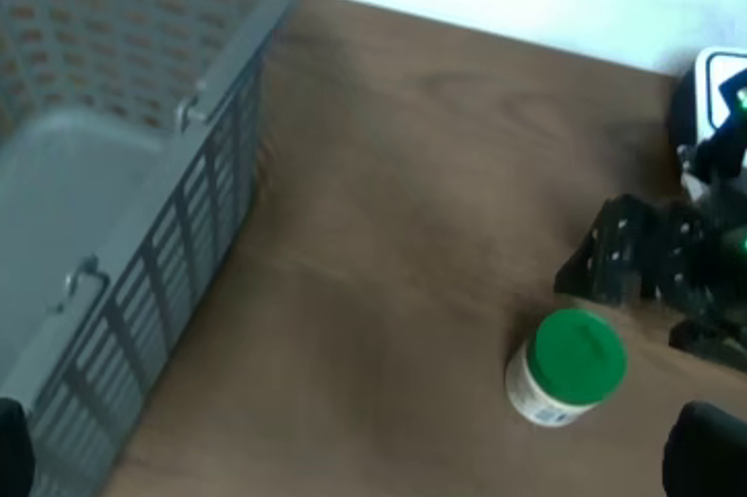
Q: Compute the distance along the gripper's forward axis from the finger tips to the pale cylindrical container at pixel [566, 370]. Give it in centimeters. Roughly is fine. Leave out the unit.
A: 30
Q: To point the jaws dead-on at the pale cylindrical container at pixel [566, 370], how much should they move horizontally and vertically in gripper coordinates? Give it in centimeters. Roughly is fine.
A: right: 16, down: 24
